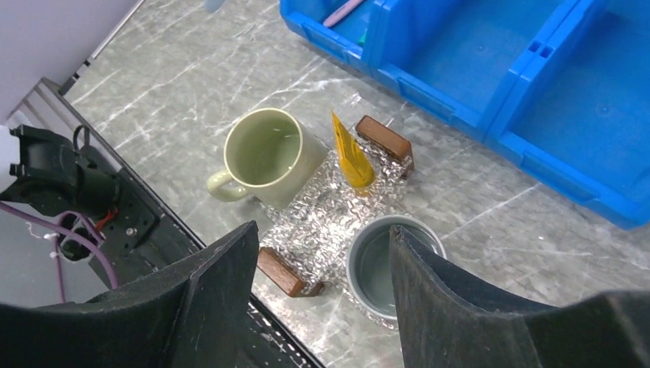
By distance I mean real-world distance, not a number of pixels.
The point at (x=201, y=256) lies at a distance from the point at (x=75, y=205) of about 457 mm.
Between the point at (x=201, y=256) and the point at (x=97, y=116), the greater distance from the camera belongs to the point at (x=97, y=116).
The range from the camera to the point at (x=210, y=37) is 574 mm.
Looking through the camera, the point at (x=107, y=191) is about 504 mm away.
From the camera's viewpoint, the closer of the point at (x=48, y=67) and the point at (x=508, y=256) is the point at (x=508, y=256).
